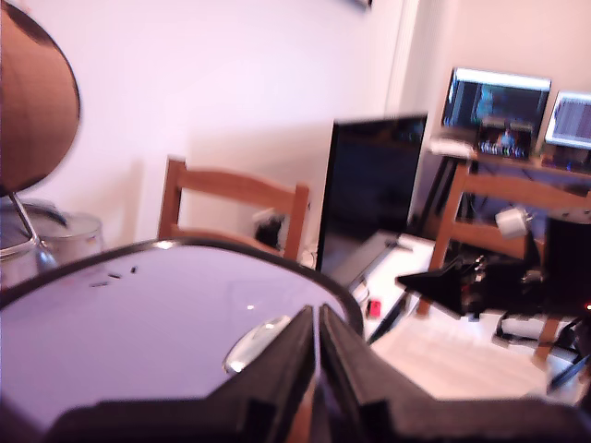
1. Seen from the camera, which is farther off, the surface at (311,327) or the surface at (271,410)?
The surface at (311,327).
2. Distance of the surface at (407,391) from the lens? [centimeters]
7.9 centimetres.
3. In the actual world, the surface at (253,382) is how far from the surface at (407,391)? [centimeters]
3.0 centimetres.
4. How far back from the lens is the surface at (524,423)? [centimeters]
5.2 centimetres.
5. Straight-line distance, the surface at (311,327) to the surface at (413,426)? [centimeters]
6.2 centimetres.
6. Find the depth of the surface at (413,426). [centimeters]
5.2 centimetres.
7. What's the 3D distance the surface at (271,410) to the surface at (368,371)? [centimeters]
2.6 centimetres.
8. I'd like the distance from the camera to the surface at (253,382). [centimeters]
8.5 centimetres.
